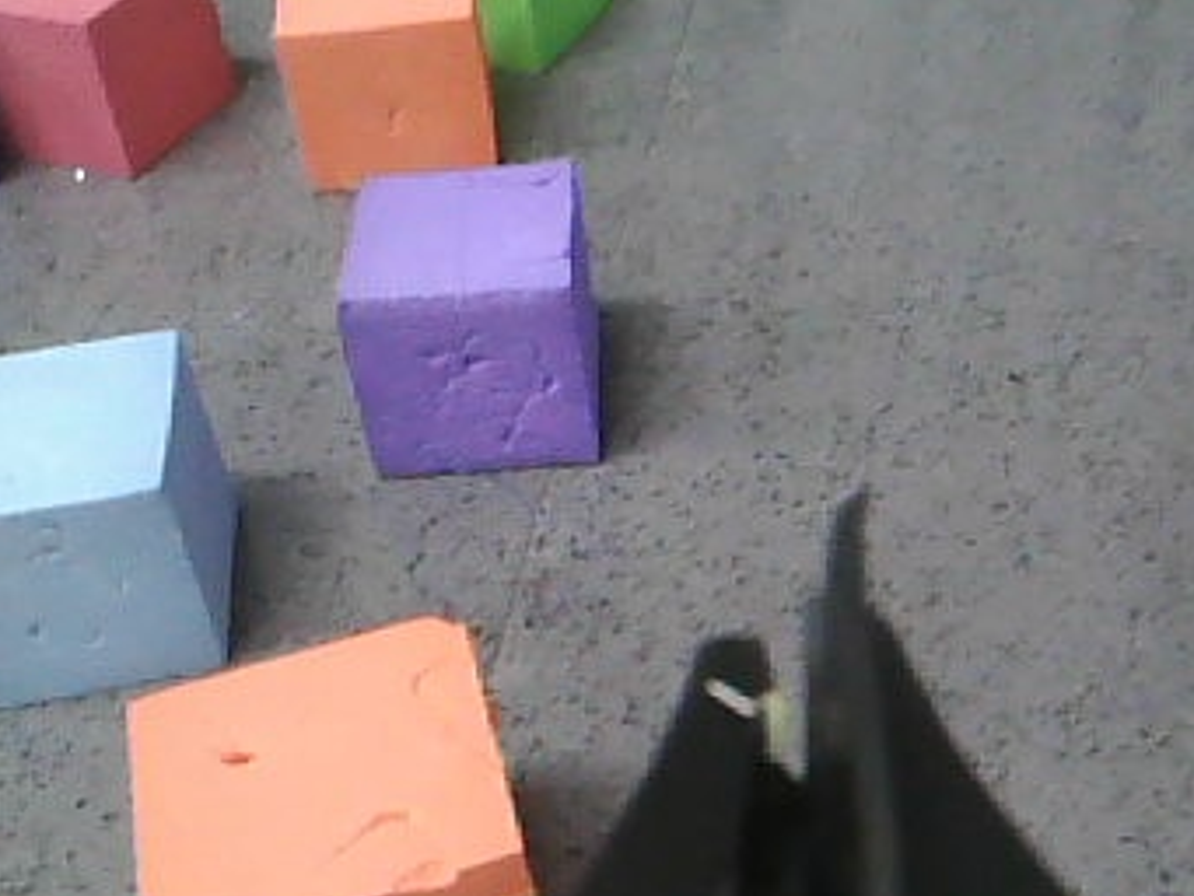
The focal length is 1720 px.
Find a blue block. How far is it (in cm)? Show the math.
Position in the image: (54, 523)
Edge pixels: (29, 355), (81, 690)
Size in pixels = √((81 − 29)² + (690 − 355)²) = 339 px
Physical size ≈ 7.9 cm
Depth = focal length × physical size / size in pixels = 1720 × 7.9 / 339 = 40.1 cm
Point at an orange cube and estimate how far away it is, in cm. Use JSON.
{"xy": [334, 876], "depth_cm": 29.0}
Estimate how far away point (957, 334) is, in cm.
49.7
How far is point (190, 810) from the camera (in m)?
0.303
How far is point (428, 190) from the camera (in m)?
0.461
